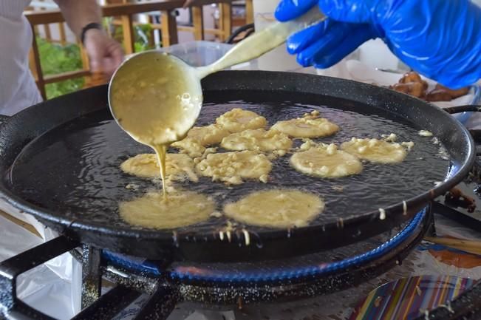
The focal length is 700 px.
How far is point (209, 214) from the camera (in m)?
0.747
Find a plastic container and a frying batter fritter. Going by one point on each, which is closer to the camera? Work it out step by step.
Plastic container: pixel (198, 52), depth ≈ 145.4 cm
Frying batter fritter: pixel (276, 208), depth ≈ 75.1 cm
Compare the depths: 75.1 < 145.4
Closer to the camera: frying batter fritter
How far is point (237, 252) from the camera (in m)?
0.646
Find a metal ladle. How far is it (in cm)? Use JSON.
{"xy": [176, 85], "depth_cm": 84.2}
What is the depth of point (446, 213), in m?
0.903
